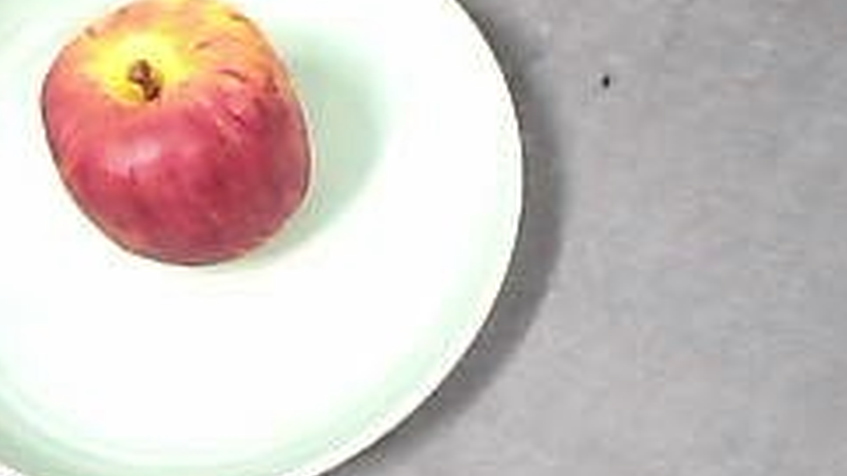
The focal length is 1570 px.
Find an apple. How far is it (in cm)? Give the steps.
Position in the image: (173, 110)
Edge pixels: (116, 9), (238, 253)
Apparent size = sqrt((238 - 116)**2 + (253 - 9)**2) = 273 px
Actual size ~ 7.4 cm
Depth = focal length * actual size / apparent size = 1570 * 7.4 / 273 = 42.6 cm
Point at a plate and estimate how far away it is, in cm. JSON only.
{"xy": [110, 379], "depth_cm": 46.3}
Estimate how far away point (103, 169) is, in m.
0.421
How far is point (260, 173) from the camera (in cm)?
43.2
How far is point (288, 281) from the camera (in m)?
0.472
